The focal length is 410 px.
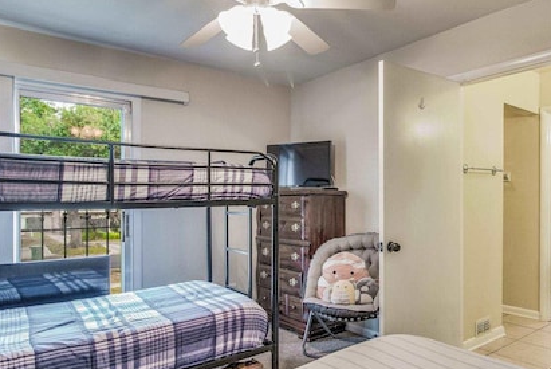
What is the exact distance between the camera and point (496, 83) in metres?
3.48

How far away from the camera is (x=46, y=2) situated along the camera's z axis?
2.89 meters

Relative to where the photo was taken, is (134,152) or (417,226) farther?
(134,152)

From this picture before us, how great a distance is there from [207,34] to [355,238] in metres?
1.93

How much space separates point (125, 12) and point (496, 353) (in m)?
3.67

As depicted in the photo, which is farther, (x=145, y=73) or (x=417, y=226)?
(x=145, y=73)

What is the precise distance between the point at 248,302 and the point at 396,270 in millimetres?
935

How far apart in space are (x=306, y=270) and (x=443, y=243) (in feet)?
4.06

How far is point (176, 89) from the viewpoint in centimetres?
397

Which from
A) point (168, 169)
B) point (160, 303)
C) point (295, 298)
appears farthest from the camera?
point (295, 298)

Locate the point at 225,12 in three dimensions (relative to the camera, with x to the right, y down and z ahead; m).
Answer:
(-0.23, -0.84, 2.18)

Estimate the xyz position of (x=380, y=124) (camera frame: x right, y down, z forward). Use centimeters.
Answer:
(65, -37, 250)

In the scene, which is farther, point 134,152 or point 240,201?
point 134,152

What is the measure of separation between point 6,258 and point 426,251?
117 inches

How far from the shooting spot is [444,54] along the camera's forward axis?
3.03 meters

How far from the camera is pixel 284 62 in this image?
3.84 metres

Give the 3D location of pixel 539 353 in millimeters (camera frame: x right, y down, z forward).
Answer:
(2074, 1327, 2905)

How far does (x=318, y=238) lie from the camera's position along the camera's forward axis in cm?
360

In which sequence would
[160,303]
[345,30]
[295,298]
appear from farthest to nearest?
[295,298], [345,30], [160,303]

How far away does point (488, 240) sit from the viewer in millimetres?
3360

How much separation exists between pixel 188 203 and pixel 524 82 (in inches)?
134

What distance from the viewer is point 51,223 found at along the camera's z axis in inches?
136

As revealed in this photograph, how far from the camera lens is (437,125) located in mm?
2794
